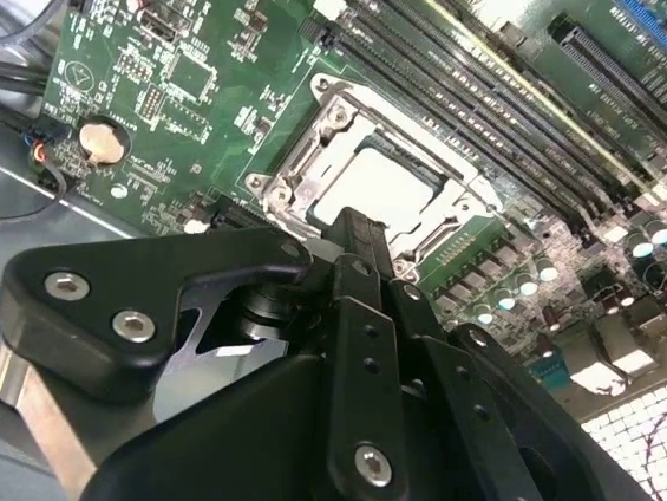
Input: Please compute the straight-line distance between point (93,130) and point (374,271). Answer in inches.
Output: 6.0 in
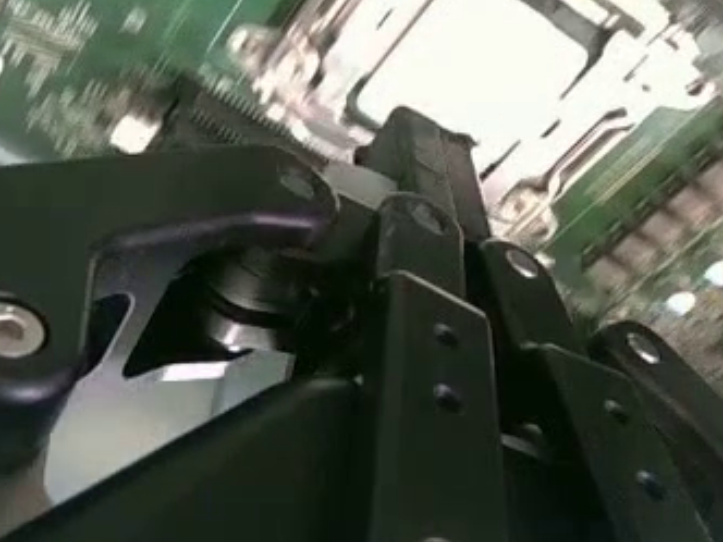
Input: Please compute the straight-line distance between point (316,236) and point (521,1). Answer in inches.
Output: 4.2 in
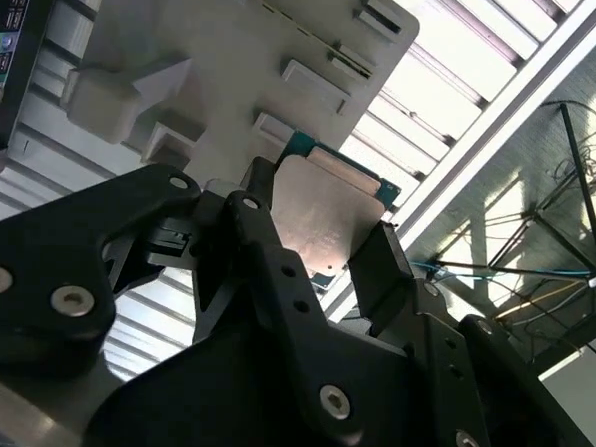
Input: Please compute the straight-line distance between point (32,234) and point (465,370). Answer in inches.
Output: 3.5 in
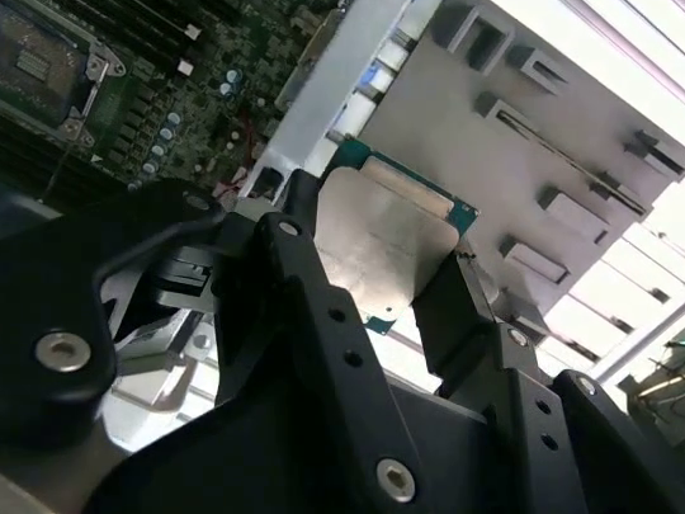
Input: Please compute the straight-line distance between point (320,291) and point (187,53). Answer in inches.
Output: 10.5 in
